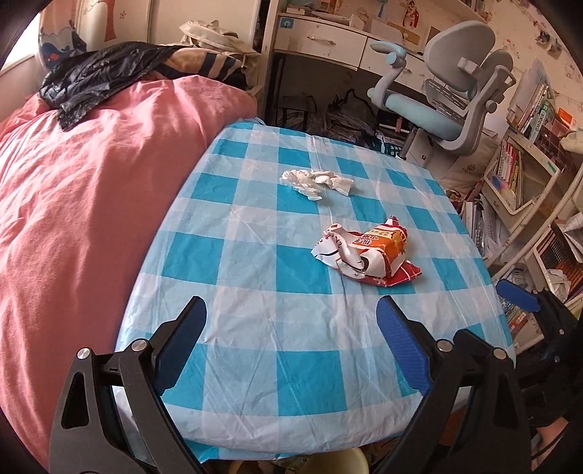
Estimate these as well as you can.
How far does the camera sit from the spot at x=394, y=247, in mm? 240mm.
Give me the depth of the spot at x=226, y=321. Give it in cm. 17.4cm.
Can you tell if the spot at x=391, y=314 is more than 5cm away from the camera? Yep.
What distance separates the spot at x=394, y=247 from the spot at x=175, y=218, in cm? 25.4cm.
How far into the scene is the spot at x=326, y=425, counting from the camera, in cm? 12.5cm.
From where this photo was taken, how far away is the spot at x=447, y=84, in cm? 45.3cm.
